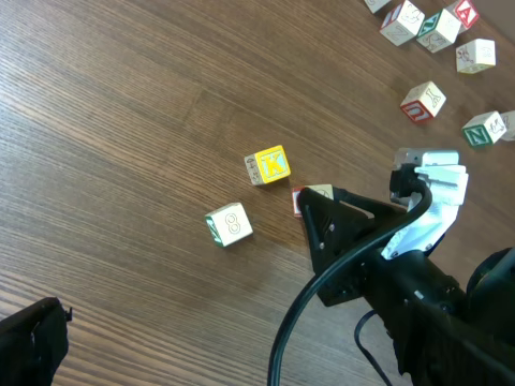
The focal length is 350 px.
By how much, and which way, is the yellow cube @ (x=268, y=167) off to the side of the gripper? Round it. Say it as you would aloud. Right: one inch
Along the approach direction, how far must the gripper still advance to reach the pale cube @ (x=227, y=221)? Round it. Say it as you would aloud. Eight inches
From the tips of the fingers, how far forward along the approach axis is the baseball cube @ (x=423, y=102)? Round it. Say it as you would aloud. Twelve inches
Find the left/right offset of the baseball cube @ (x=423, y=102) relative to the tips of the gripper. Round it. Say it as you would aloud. Right: eight inches
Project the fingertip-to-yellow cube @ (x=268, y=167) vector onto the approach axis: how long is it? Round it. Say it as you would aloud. Nine inches
